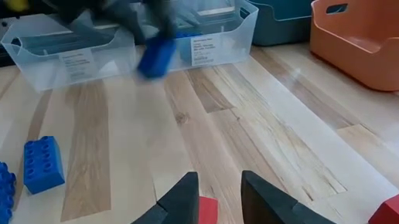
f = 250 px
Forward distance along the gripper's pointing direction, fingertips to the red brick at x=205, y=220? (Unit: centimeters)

6.0 centimeters

